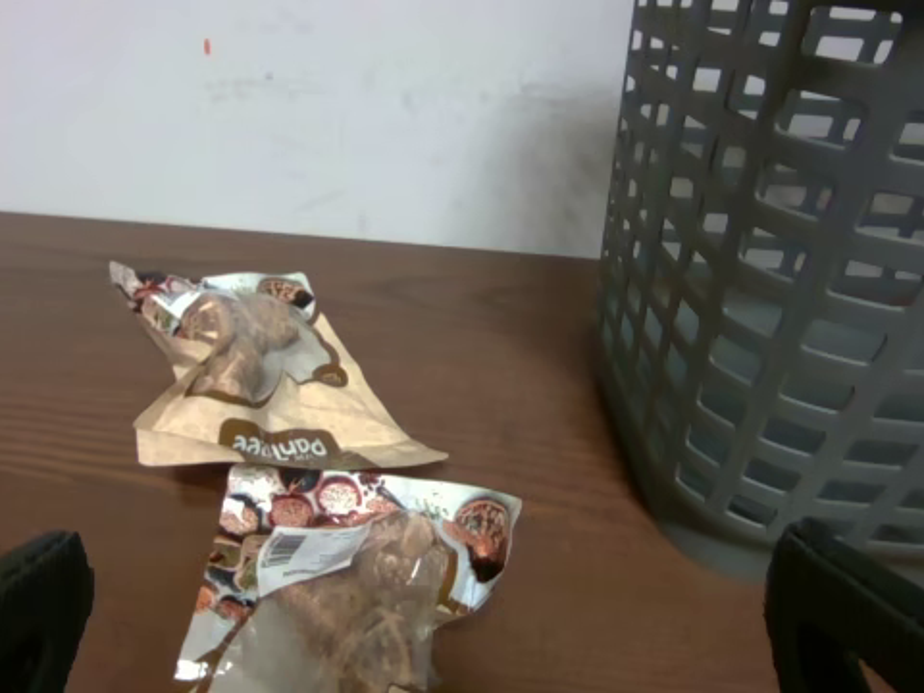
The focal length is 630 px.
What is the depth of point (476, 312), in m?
0.510
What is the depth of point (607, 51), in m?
0.516
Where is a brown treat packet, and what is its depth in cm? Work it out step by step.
Pixel: (362, 555)
Edge pixels: (204, 577), (487, 593)
Size in the image = √((487 - 204)² + (593 - 577)²) = 283 px
Real size ≈ 12.0 cm
Depth = focal length · real size / size in the image = 630 · 12.0 / 283 = 26.7 cm
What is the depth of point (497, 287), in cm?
55.0
